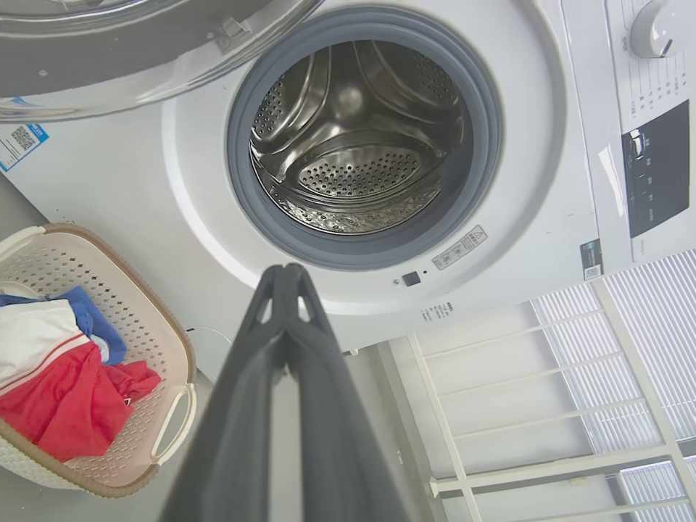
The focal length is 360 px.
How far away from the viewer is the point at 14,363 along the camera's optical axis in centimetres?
34.5

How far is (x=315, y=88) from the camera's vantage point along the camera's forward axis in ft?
2.45

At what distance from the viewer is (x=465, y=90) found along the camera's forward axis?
0.42 m

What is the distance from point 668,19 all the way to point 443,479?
1716 millimetres

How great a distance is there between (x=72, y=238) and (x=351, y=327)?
1.426 feet

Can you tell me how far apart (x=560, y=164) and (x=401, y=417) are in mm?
1616

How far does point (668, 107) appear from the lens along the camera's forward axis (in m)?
0.44

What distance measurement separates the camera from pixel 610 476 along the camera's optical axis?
1353 millimetres

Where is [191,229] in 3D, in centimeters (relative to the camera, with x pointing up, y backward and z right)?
(4.6, -49.5, -23.0)

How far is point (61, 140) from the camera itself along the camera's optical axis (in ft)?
1.36

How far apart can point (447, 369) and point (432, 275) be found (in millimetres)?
1394

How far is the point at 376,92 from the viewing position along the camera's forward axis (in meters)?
0.72

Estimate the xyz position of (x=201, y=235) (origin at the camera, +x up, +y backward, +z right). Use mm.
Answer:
(38, -506, -220)

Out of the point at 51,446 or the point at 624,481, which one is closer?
the point at 51,446

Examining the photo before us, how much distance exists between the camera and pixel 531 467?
1458 mm

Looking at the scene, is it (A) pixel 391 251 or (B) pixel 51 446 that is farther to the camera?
(A) pixel 391 251

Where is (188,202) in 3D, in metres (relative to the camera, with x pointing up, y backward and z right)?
(0.084, -0.486, -0.230)

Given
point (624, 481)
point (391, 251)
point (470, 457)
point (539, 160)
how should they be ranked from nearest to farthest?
point (539, 160), point (391, 251), point (624, 481), point (470, 457)

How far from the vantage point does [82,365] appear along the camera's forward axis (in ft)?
1.29

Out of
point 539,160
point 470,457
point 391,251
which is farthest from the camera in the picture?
point 470,457

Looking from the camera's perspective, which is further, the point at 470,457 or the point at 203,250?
the point at 470,457

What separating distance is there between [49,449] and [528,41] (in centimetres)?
68.3

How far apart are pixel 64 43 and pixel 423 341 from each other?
1899 millimetres
